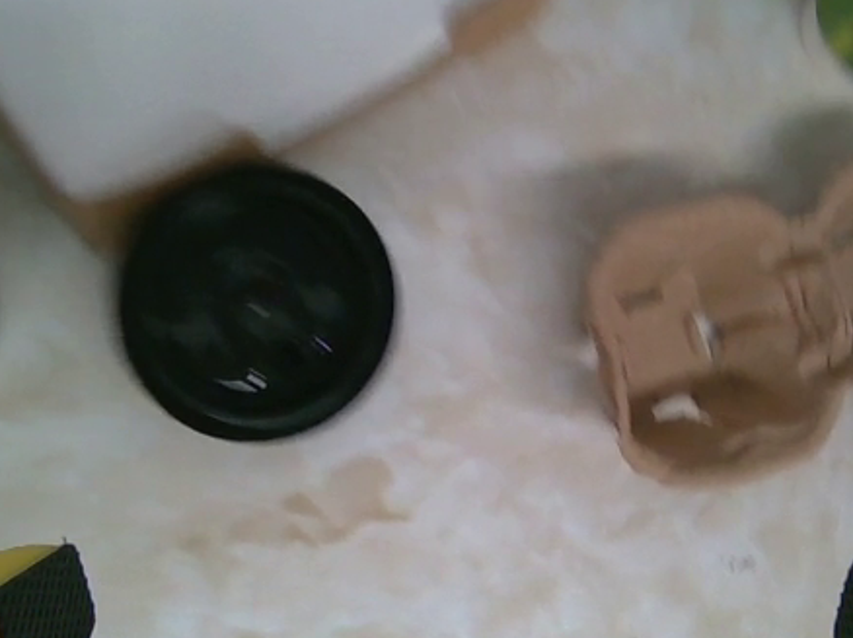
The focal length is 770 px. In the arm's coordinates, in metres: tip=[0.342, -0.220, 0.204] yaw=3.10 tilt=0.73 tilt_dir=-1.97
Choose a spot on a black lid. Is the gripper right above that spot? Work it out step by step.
Black lid: at (258, 277)
Where the gripper would land: (303, 521)
Offset right in the image: about -0.021 m
Offset up in the image: about 0.081 m
Image right, in the arm's axes = (cos(yaw), sin(yaw)) = (cos(3.10), sin(3.10)) = (-0.999, 0.042)
Image up, in the arm's axes = (-sin(yaw), cos(yaw)) = (-0.042, -0.999)
Move = offset right * image right + offset up * image up = -0.021 * (-0.999, 0.042) + 0.081 * (-0.042, -0.999) = (0.018, -0.082) m
Target = tip + move = (0.342, -0.220) + (0.018, -0.082) = (0.360, -0.302) m
Length of the move = sqrt(0.018^2 + (-0.082)^2) = 0.084 m
Lined up (within 0.02 m)? 0.084 >= 0.02, so no
